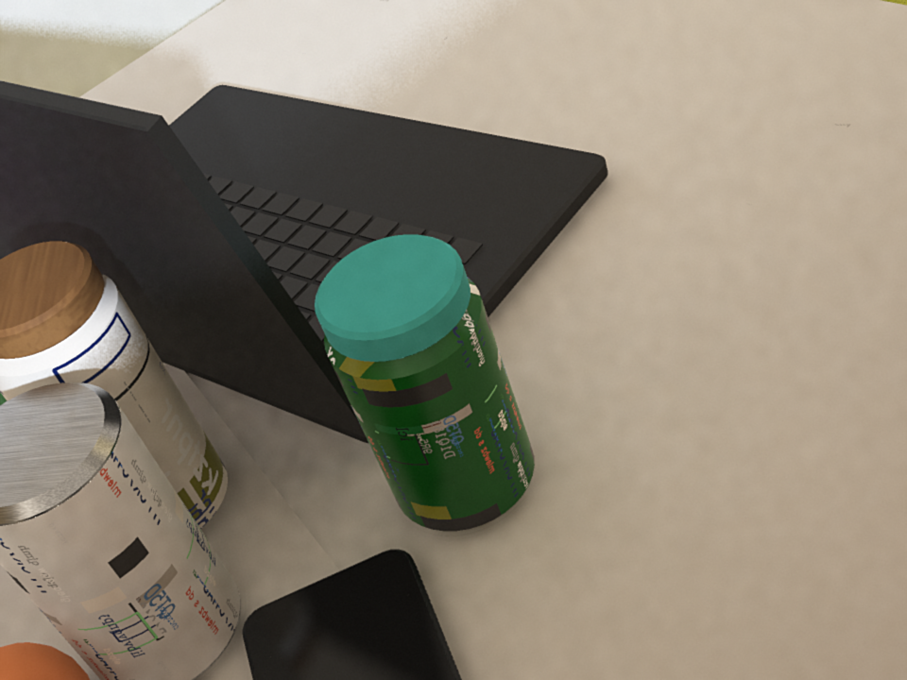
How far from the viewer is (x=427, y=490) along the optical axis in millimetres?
487

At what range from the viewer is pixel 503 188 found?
654mm

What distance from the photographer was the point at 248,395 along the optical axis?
1.973 ft

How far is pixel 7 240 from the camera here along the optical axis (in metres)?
0.616

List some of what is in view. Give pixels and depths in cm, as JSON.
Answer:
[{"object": "laptop", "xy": [287, 207], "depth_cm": 69.5}]

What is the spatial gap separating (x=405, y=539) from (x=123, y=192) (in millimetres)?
184

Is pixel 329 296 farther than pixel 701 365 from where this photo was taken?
No

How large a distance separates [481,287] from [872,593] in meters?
0.242

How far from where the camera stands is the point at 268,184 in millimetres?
720

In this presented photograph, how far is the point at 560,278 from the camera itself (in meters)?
0.610

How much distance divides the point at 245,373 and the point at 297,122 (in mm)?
243

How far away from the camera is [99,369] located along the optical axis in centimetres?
47.4

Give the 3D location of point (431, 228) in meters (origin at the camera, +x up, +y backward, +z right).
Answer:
(0.060, -0.646, -0.012)

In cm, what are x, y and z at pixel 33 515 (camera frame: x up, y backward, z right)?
(-5.9, -40.9, -14.1)

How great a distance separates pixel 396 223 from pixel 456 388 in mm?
220

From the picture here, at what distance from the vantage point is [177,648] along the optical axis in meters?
0.471

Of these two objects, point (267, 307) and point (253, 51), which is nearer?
point (267, 307)
